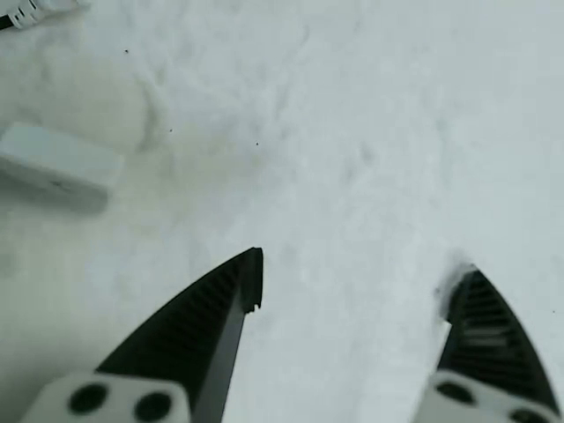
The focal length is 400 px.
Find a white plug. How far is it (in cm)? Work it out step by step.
Position in the image: (59, 163)
Edge pixels: (48, 190), (67, 135)
Size in pixels = √((67 − 48)² + (190 − 135)²) = 58 px
Physical size ≈ 2.9 cm
Distance = focal length × physical size ÷ size in pixels = 400 × 2.9 ÷ 58 = 20.0 cm
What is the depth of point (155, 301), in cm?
20.7
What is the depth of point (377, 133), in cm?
22.3
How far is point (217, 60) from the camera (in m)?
0.214
